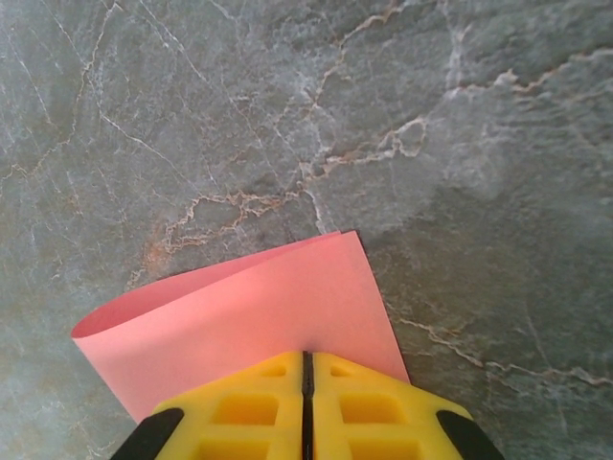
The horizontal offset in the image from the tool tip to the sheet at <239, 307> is 17 mm left.
